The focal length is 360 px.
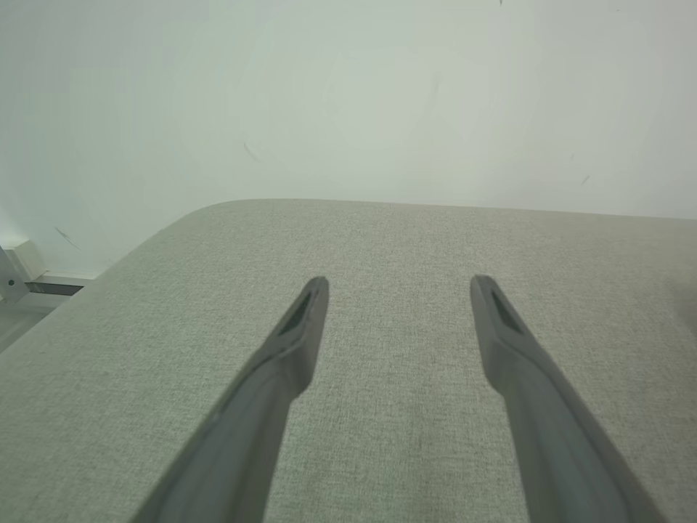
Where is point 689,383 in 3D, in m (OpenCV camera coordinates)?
(0.216, 0.077, 0.188)

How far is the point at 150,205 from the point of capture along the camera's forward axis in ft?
2.454

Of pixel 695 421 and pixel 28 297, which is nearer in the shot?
pixel 695 421

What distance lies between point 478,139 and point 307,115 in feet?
0.948

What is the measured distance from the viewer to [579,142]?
0.542 m

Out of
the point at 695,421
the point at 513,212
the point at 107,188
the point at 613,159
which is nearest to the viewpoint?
the point at 695,421

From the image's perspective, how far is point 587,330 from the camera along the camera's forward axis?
232 mm

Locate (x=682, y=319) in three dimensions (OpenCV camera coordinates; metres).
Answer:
(0.254, 0.044, 0.230)

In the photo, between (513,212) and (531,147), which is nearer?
(513,212)

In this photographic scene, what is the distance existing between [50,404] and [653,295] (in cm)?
44.6

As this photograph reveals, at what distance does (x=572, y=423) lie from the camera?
5.7 centimetres

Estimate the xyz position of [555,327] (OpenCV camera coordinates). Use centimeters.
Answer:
(15.0, 4.8, 23.6)

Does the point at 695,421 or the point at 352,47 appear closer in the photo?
the point at 695,421

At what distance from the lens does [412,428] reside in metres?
0.192

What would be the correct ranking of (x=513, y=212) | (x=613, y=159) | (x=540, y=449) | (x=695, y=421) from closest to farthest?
(x=540, y=449) < (x=695, y=421) < (x=513, y=212) < (x=613, y=159)

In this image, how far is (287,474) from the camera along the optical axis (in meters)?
0.181

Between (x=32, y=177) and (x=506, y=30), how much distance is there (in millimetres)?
918

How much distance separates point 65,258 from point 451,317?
93.4cm

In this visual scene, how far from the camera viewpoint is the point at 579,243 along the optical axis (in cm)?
33.7

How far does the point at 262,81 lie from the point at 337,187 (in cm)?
20.5

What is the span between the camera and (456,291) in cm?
28.0

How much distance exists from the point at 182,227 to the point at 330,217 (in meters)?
0.183

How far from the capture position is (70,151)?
721 mm
